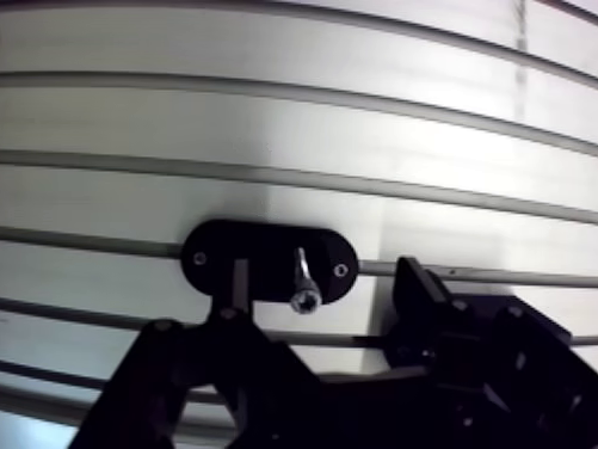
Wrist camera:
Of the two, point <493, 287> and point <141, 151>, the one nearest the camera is point <141, 151>.
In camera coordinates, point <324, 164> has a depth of 266 mm.
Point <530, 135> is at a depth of 286 mm.
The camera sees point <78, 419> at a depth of 270 mm.
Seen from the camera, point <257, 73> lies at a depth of 252 mm.
